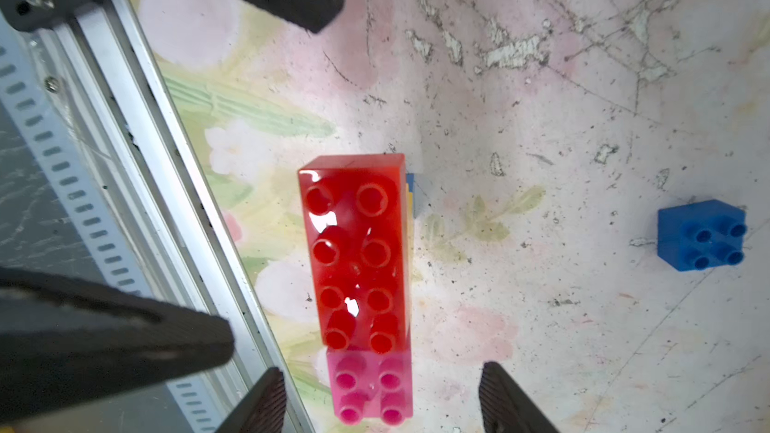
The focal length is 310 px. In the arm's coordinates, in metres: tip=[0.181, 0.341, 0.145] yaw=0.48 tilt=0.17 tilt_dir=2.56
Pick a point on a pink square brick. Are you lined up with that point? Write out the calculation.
Pink square brick: at (369, 388)
Going straight down, the gripper lands at: (384, 353)
Gap right in the image ≈ -0.006 m
Gap up in the image ≈ -0.017 m
Image right, in the arm's axes = (cos(yaw), sin(yaw)) = (cos(0.48), sin(0.48)) = (0.887, 0.462)
Image up, in the arm's axes = (-sin(yaw), cos(yaw)) = (-0.462, 0.887)
Move = gap right · image right + gap up · image up = -0.006 · (0.887, 0.462) + (-0.017) · (-0.462, 0.887) = (0.003, -0.018) m
Goal = tip + move = (0.181, 0.341) + (0.003, -0.018) = (0.184, 0.323) m
Distance to move = √(0.003² + (-0.018)²) = 0.018 m
Lined up (within 0.02 m)? 0.018 < 0.02, so yes
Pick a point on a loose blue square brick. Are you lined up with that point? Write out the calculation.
Loose blue square brick: at (699, 235)
Going straight down, the gripper lands at: (384, 353)
Gap right in the image ≈ 0.176 m
Gap up in the image ≈ 0.011 m
Image right, in the arm's axes = (cos(yaw), sin(yaw)) = (cos(0.48), sin(0.48)) = (0.887, 0.462)
Image up, in the arm's axes = (-sin(yaw), cos(yaw)) = (-0.462, 0.887)
Move = gap right · image right + gap up · image up = 0.176 · (0.887, 0.462) + 0.011 · (-0.462, 0.887) = (0.151, 0.091) m
Goal = tip + move = (0.181, 0.341) + (0.151, 0.091) = (0.332, 0.432) m
Distance to move = √(0.151² + 0.091²) = 0.176 m
Lined up (within 0.02 m)? 0.176 ≥ 0.02, so no
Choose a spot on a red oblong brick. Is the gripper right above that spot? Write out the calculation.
Red oblong brick: at (354, 250)
Going straight down, the gripper lands at: (384, 353)
Gap right in the image ≈ -0.010 m
Gap up in the image ≈ 0.035 m
Image right, in the arm's axes = (cos(yaw), sin(yaw)) = (cos(0.48), sin(0.48)) = (0.887, 0.462)
Image up, in the arm's axes = (-sin(yaw), cos(yaw)) = (-0.462, 0.887)
Move = gap right · image right + gap up · image up = -0.010 · (0.887, 0.462) + 0.035 · (-0.462, 0.887) = (-0.025, 0.026) m
Goal = tip + move = (0.181, 0.341) + (-0.025, 0.026) = (0.156, 0.367) m
Distance to move = √((-0.025)² + 0.026²) = 0.036 m
Lined up (within 0.02 m)? 0.036 ≥ 0.02, so no
